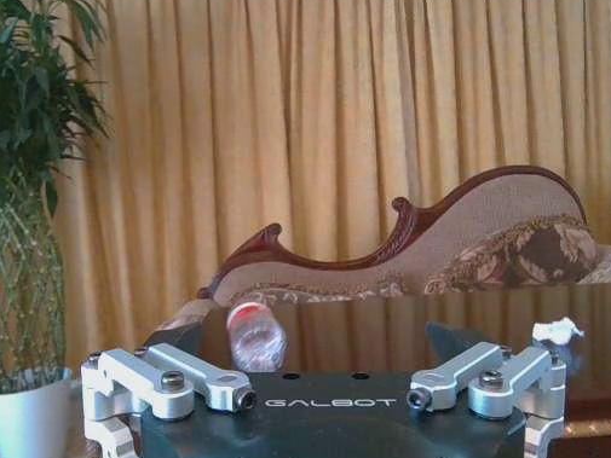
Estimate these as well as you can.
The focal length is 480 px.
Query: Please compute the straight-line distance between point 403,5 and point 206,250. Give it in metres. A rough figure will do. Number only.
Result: 1.7
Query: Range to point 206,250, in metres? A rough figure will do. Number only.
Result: 2.6
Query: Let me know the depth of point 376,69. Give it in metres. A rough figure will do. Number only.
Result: 2.6
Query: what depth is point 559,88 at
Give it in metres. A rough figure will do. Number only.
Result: 2.6
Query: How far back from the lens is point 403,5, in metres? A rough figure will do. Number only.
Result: 2.6
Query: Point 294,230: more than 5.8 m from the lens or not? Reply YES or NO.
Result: NO
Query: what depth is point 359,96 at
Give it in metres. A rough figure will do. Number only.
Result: 2.6
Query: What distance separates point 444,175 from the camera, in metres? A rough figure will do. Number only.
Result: 2.6
